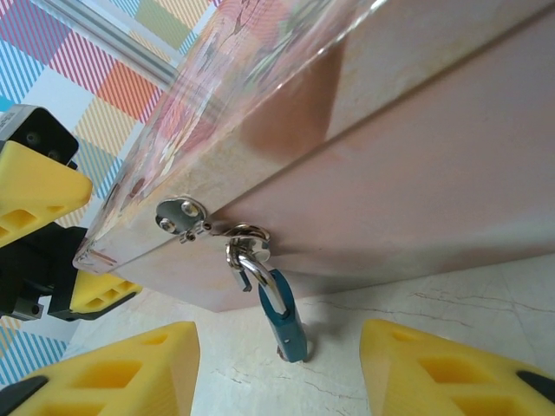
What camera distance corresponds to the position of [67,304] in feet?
0.686

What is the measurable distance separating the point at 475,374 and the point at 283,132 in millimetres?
60

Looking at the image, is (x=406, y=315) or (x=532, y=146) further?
(x=406, y=315)

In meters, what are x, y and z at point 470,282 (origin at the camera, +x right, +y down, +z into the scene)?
(0.059, 0.022, 0.102)

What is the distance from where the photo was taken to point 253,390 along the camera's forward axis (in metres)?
0.156

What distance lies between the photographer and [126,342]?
77 millimetres

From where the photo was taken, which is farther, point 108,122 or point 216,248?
point 108,122

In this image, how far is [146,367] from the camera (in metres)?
0.066

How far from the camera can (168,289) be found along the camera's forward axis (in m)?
0.175

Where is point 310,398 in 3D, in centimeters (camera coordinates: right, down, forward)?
(1.4, 7.2, 12.9)

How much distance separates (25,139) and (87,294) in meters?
0.110

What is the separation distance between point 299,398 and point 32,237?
0.191 meters

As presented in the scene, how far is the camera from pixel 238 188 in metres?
0.085

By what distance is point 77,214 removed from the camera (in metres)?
0.633

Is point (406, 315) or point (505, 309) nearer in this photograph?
point (505, 309)

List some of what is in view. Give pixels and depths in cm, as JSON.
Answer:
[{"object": "small blue padlock", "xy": [286, 319], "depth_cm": 11.8}]

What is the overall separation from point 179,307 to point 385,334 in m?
0.219

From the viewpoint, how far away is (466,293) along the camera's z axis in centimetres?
10.1
